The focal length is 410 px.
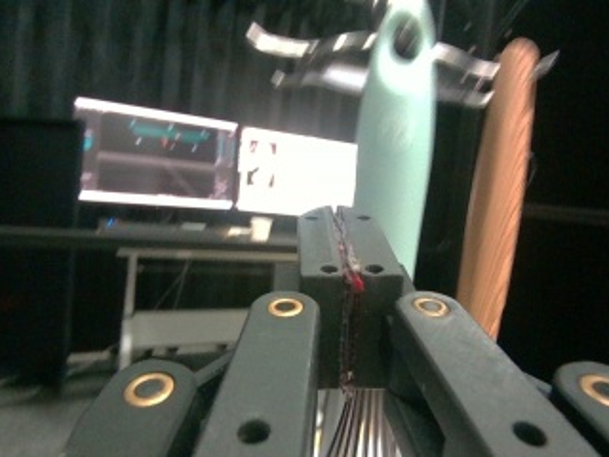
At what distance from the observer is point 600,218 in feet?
3.79

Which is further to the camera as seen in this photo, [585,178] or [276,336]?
[585,178]

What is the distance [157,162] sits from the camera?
1.54 m

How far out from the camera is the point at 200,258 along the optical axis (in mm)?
1931

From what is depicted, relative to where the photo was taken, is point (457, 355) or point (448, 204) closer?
point (457, 355)

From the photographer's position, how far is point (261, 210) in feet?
5.74

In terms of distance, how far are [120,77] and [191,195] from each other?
69.5cm

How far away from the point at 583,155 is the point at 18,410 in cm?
221.1

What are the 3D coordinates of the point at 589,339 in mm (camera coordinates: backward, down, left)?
(-1203, 322, -822)

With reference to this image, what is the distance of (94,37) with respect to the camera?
1755mm

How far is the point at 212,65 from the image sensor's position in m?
1.99

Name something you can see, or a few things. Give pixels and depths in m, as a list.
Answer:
- mint handle [396,122]: 0.190 m

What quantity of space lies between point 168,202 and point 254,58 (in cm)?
95.2

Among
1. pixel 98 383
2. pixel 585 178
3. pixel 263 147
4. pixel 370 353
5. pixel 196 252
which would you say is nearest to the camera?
pixel 370 353

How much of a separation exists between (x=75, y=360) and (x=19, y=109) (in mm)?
1161

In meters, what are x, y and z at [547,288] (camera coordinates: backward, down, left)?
(-1.320, 0.190, -0.769)

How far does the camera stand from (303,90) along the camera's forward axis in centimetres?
222.4

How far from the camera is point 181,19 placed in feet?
6.25
